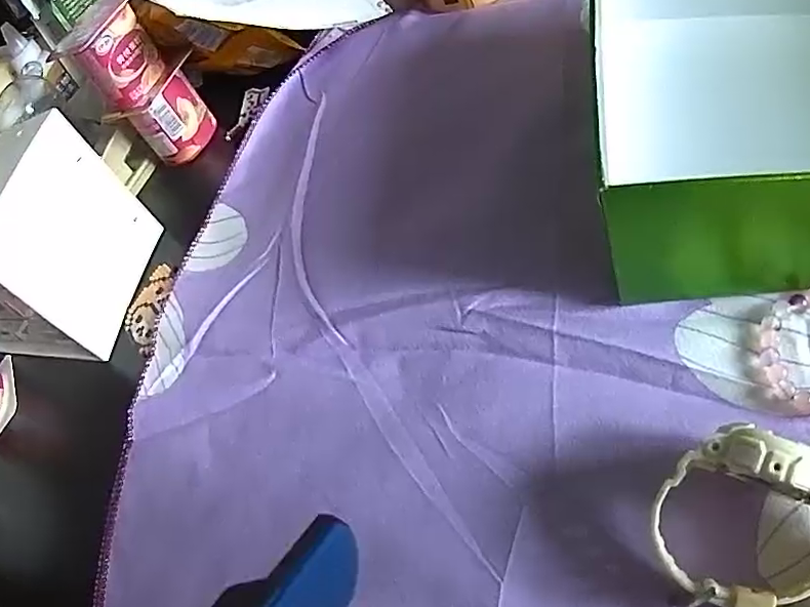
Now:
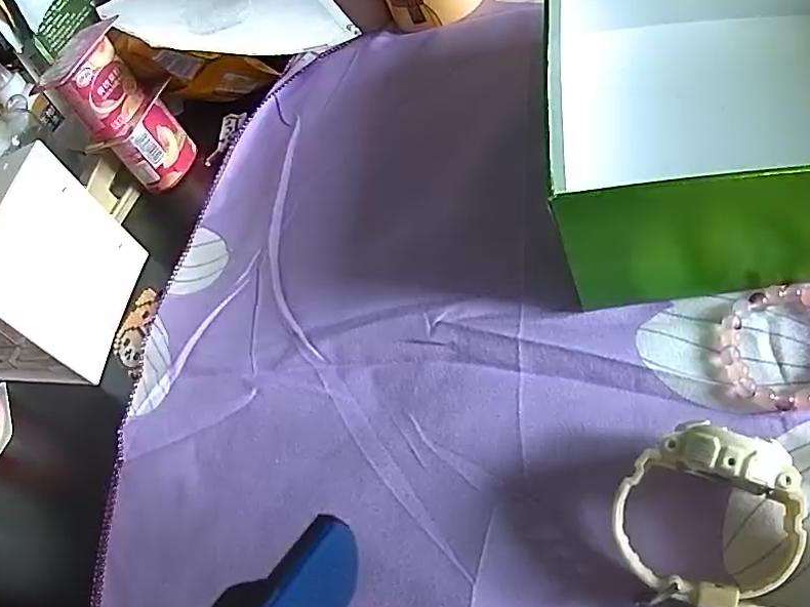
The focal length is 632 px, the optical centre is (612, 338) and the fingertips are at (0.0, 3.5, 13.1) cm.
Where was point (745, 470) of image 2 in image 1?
[790, 475]
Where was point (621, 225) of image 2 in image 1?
[662, 220]
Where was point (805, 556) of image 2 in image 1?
out of view
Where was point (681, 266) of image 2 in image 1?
[719, 264]
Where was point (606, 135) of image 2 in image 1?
[648, 128]
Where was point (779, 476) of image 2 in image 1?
out of view
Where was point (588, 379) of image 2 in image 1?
[623, 375]
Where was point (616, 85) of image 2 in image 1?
[657, 77]
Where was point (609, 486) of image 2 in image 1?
[646, 487]
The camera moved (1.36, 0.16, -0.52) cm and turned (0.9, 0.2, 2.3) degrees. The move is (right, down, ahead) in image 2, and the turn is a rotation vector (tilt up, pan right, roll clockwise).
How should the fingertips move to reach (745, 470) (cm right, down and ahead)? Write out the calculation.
In image 1: (790, 475)
Lens distortion: small
Without the rotation = (790, 475) rotated by (-0.9, -0.2, -2.3) degrees = (794, 478)
Disparity in x = 794 - 745 = 49 px
Pixels from centre = 794 - 612 = 182 px
Depth = (focal length × move right - pixels from centre × move ahead) / disparity = (632 × 1.36 - 182 × (-0.52)) / 49 = (859.52 - (-94.64)) / 49 = 954.16 / 49 = 19.5 cm
Right of the camera ≈ 4.2 cm
Down from the camera ≈ 4.2 cm
Offset = (right, down, depth) - fingertips = (4.2, 4.2, 19.5) - (0.0, 3.5, 13.1) = (4.2, 0.7, 6.4) cm
Would closing now pinch that exact spot? no
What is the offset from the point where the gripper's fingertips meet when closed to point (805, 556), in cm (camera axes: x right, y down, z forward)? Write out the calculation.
In image 1: out of view, so can't triangulate
Depth by eye ≈ 20.8 cm
Right of the camera ≈ 6.9 cm
Down from the camera ≈ 7.8 cm
Offset = (right, down, depth) - fingertips = (6.9, 7.8, 20.8) - (0.0, 3.5, 13.1) = (6.9, 4.3, 7.7) cm
Would closing now pinch that exact spot? no
